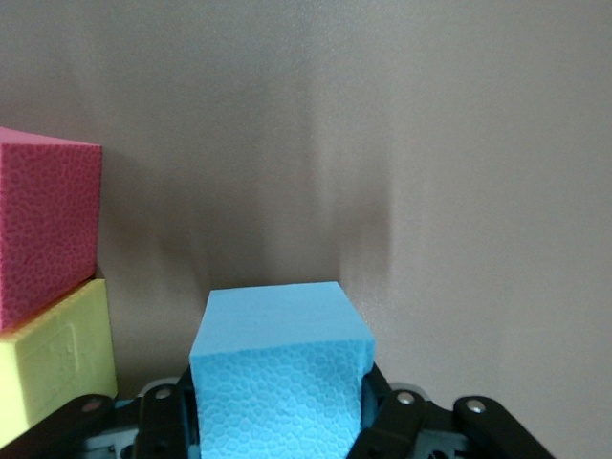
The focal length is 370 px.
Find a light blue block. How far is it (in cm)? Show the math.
Pixel: (281, 356)
Edges: (191, 370), (369, 370)
Span in pixels = 369 - 191 = 178 px
Physical span ≈ 5.9 cm
Depth = focal length * physical span / span in pixels = 370 * 5.9 / 178 = 12.3 cm
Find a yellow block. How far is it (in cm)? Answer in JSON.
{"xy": [55, 359], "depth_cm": 13.8}
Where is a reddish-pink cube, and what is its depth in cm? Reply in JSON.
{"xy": [50, 176], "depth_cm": 12.9}
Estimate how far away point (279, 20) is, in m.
0.155
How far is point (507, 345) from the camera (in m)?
0.194
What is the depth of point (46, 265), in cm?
13.5
